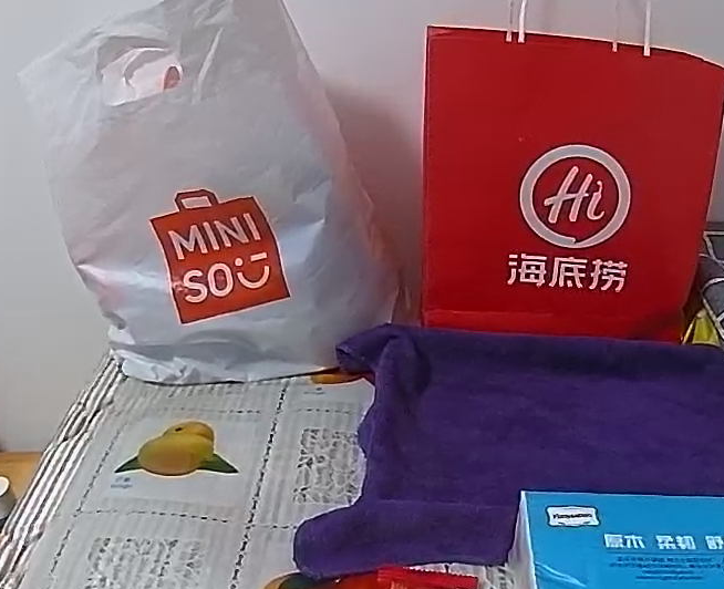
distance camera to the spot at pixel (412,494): 0.41 meters.
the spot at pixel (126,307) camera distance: 0.53 meters.
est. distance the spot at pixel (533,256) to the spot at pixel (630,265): 0.08 meters.
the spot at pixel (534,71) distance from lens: 0.46 meters.
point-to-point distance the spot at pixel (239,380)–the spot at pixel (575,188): 0.31 meters.
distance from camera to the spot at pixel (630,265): 0.52 meters.
